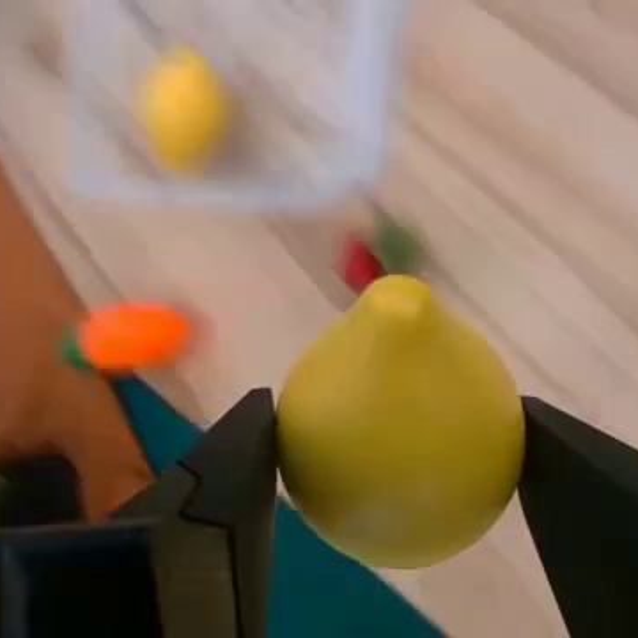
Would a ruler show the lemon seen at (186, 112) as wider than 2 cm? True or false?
true
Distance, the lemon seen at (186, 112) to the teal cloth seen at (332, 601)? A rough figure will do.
~26 cm
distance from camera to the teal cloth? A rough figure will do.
~29 cm
